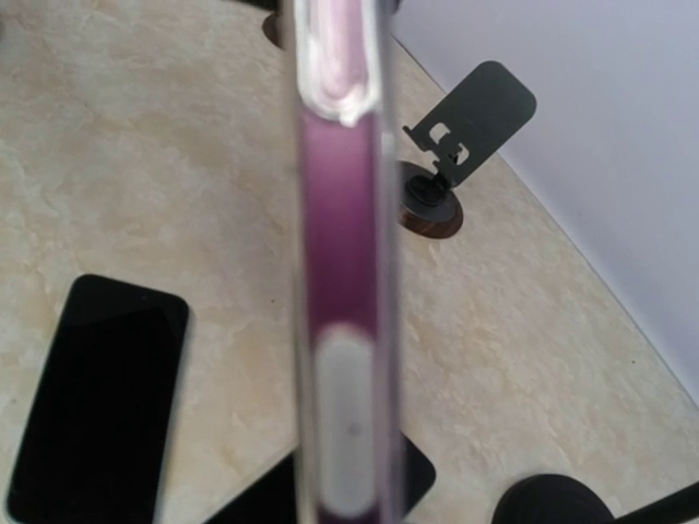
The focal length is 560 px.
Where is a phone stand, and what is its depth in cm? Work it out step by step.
Position in the image: (492, 104)
Opposite edges: (402, 223), (504, 66)
Size in the image = √((504 - 402)² + (223 - 66)²) = 187 px
Real size ≈ 15.7 cm
Depth = focal length × real size / size in the image = 560 × 15.7 / 187 = 47.0 cm
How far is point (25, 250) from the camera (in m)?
0.308
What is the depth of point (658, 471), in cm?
42.2
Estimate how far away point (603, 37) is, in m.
0.553
